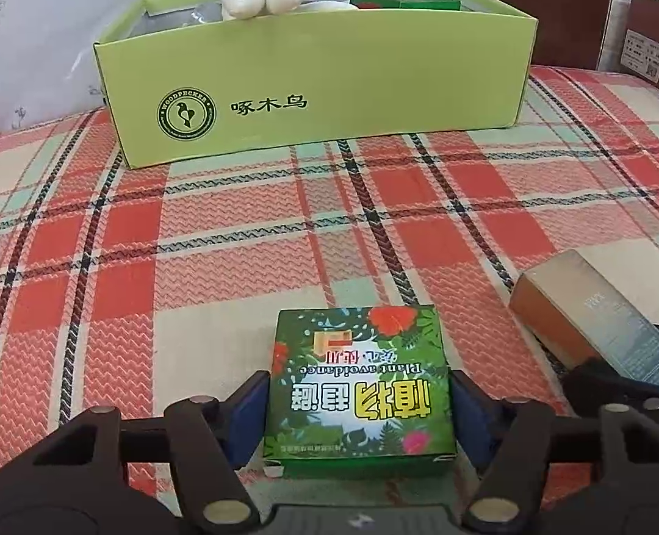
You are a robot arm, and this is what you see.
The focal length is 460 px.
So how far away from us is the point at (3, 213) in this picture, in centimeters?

24.7

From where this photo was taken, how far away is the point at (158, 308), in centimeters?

19.4

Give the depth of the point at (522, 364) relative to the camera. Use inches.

6.7

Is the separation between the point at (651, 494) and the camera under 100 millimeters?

Yes.

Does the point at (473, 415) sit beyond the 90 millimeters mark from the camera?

Yes.

